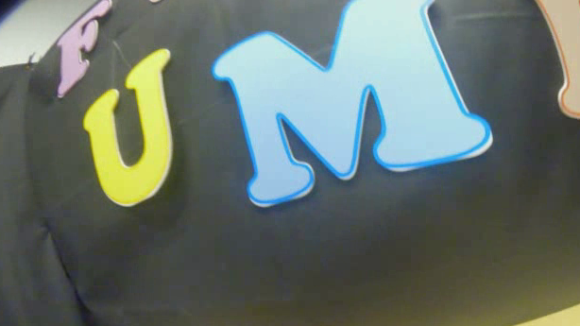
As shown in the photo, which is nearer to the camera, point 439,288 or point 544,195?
point 544,195

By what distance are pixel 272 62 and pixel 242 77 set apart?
0.175 ft

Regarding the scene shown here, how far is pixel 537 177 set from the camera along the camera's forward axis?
331 mm

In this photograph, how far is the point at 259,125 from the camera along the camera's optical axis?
1.485 feet

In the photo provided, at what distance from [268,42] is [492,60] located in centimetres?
32.3

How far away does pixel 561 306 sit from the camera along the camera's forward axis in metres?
0.32

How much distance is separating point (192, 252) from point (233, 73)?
365mm

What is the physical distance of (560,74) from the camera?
307mm

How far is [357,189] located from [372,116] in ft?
0.39

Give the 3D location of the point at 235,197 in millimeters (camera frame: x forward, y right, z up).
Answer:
(488, -89, -60)

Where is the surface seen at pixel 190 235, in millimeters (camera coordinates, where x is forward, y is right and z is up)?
(533, -191, -140)

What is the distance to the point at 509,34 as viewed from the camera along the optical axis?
1.080 feet

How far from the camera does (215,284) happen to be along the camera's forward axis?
20.75 inches

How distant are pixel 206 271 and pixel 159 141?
0.952ft

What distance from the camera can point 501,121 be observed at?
0.34 meters

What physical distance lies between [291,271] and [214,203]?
184mm

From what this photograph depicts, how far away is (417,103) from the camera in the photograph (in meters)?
0.37

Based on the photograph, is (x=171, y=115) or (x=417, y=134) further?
(x=171, y=115)

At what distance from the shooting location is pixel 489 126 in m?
0.35

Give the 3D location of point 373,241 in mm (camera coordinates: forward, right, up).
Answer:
(417, 122, -129)

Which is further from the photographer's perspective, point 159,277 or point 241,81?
point 159,277
